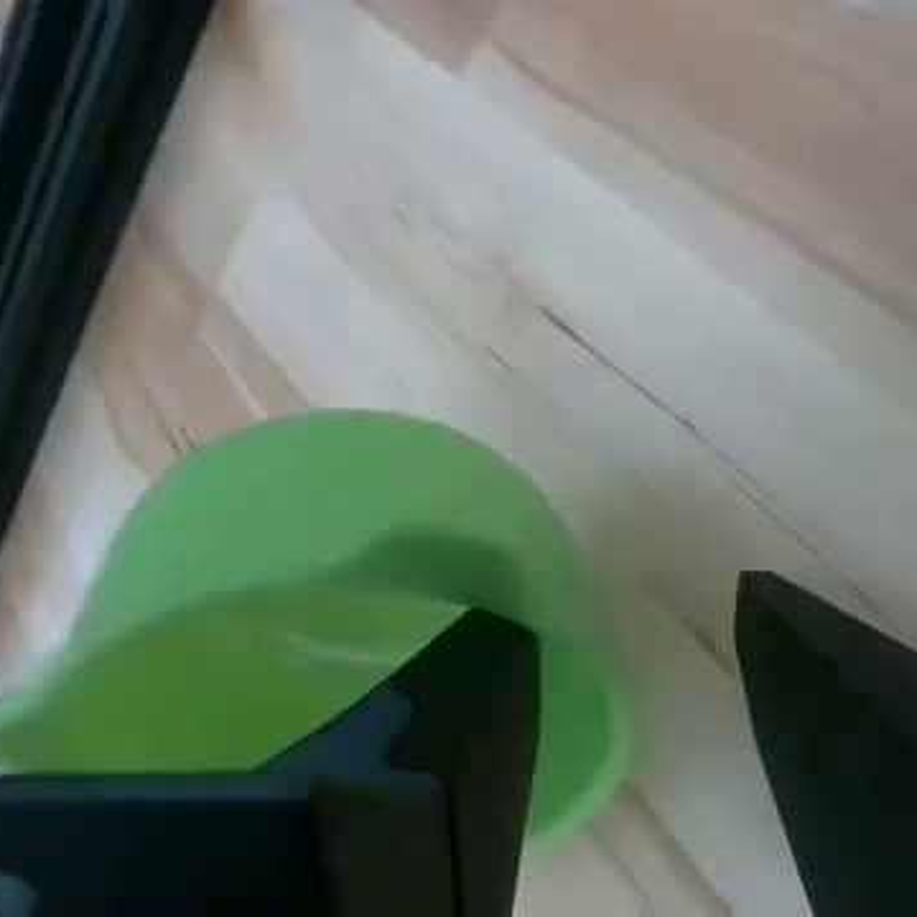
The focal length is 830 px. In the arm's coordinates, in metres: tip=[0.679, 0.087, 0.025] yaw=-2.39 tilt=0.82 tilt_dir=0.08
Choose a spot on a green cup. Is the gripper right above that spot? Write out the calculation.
Green cup: at (357, 569)
Where the gripper would land: (698, 606)
Error right in the image ≈ -0.015 m
Error up in the image ≈ 0.006 m
Image right, in the arm's axes = (cos(yaw), sin(yaw)) = (cos(-2.39), sin(-2.39)) = (-0.731, -0.683)
Image up, in the arm's axes = (-sin(yaw), cos(yaw)) = (0.683, -0.731)
Move = error right × image right + error up × image up = -0.015 × (-0.731, -0.683) + 0.006 × (0.683, -0.731) = (0.015, 0.006) m
New position = tip + move = (0.679, 0.087) + (0.015, 0.006) = (0.694, 0.093) m
Distance to move = √(0.015² + 0.006²) = 0.016 m
Lined up (within 0.02 m)? 0.016 < 0.02, so yes
